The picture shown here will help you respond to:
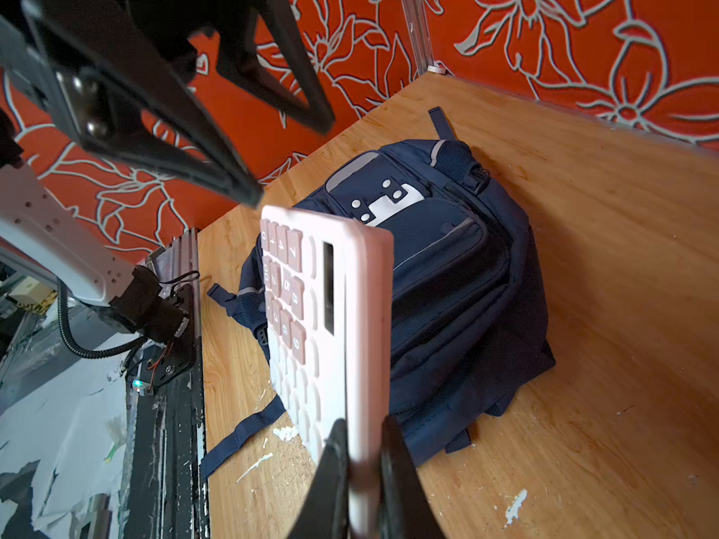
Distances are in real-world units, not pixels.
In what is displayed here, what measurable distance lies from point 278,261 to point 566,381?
0.951 feet

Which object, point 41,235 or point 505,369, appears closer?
point 505,369

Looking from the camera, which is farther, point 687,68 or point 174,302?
point 174,302

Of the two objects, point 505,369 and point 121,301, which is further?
point 121,301

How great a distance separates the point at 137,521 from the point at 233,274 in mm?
356

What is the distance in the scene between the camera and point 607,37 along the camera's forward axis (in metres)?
0.404

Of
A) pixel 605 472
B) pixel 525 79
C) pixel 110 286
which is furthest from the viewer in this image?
pixel 525 79

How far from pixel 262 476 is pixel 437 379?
24.3cm

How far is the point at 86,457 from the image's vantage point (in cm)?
48.2

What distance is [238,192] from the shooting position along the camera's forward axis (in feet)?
0.434

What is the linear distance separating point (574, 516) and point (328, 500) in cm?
28.0

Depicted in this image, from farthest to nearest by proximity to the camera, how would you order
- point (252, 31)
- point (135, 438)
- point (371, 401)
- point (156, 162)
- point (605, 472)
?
point (135, 438)
point (605, 472)
point (252, 31)
point (156, 162)
point (371, 401)

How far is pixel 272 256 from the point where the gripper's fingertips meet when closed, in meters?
0.105

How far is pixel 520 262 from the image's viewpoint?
29.0 centimetres

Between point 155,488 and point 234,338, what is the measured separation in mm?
196

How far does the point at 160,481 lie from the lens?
15.97 inches

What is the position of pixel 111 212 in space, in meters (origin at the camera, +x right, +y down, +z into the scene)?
(-0.572, -0.125, 0.702)

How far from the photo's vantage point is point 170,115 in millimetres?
108

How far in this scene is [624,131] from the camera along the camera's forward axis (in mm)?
421

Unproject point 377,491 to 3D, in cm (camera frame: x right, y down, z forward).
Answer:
(0.5, 5.6, 8.3)

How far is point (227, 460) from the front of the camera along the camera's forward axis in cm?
38.4

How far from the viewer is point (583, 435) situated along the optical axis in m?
0.261

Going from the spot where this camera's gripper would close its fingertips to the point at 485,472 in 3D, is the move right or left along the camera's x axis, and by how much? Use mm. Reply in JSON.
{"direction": "right", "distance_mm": 113}

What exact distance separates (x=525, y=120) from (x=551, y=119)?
41 millimetres

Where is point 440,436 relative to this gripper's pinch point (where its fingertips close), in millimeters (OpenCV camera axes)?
(69, 86, 166)

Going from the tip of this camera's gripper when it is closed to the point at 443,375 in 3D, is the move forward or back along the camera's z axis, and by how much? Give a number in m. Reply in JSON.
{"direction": "forward", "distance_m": 0.163}

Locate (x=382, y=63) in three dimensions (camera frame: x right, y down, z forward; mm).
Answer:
(60, -496, 758)
